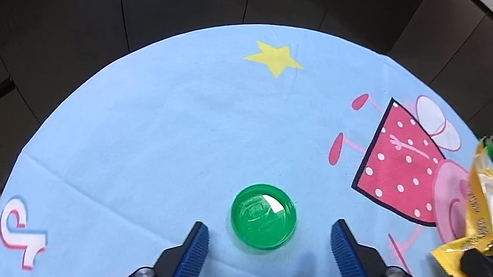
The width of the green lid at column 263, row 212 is 3.8 cm.
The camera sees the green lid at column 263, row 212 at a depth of 13.7 cm.
